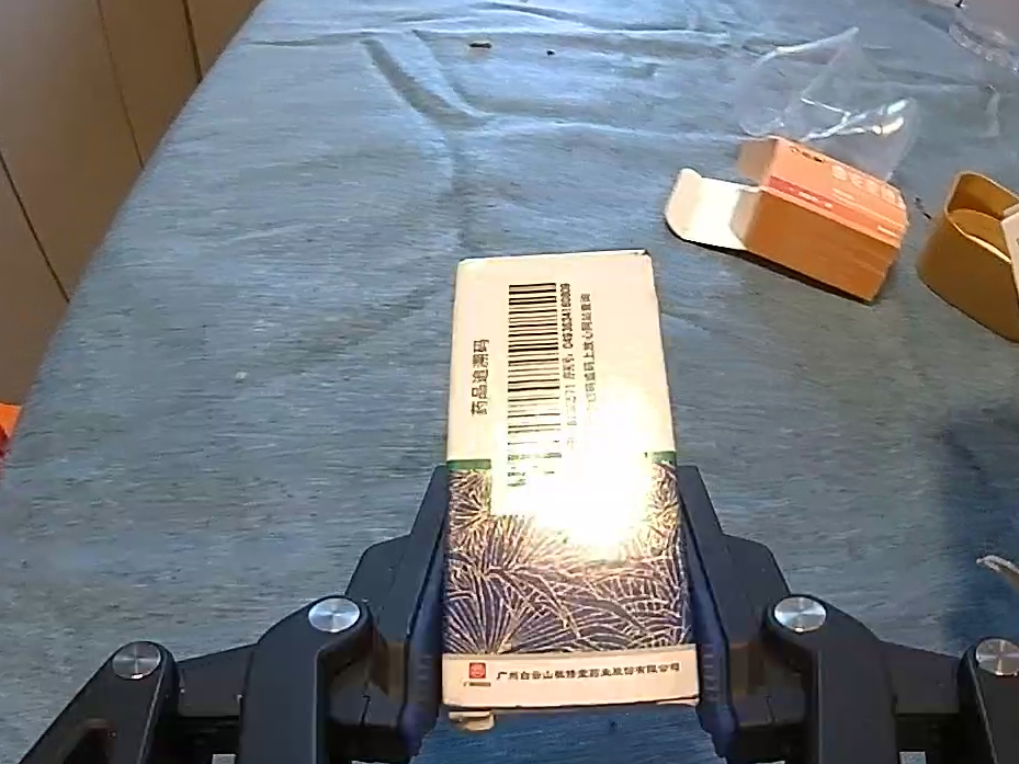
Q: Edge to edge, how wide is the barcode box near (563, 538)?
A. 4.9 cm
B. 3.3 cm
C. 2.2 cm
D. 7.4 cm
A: B. 3.3 cm
